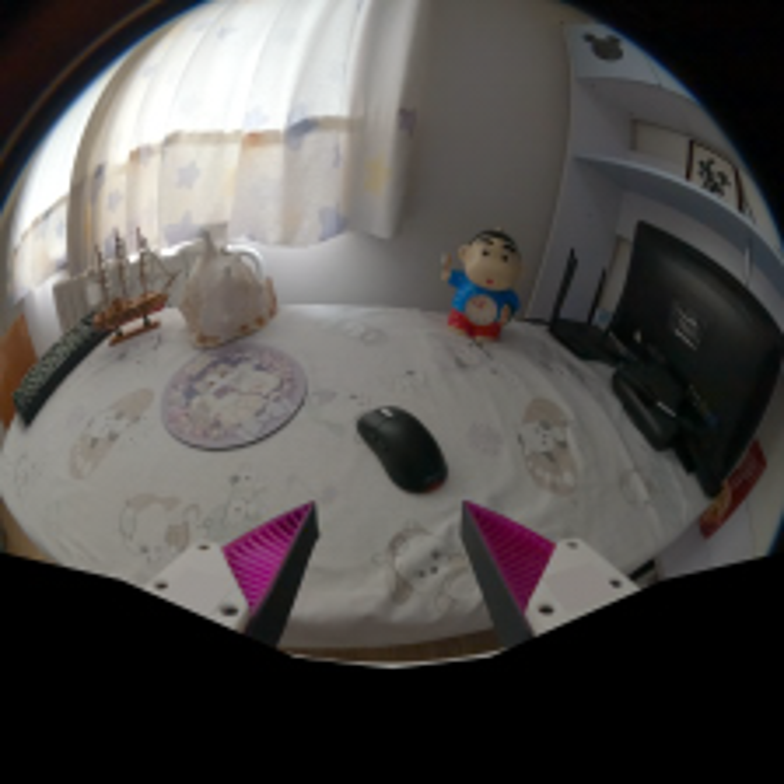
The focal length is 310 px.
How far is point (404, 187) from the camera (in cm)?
61.7
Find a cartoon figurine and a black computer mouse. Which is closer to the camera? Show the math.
Cartoon figurine: pixel (484, 288), depth ≈ 53.5 cm
Black computer mouse: pixel (404, 446), depth ≈ 32.4 cm
Compare the depths: 32.4 < 53.5
Answer: black computer mouse
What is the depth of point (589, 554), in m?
0.084
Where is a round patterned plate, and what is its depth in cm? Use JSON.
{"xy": [232, 397], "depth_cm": 37.7}
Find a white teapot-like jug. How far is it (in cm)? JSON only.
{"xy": [222, 288], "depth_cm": 42.1}
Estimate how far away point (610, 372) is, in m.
0.607
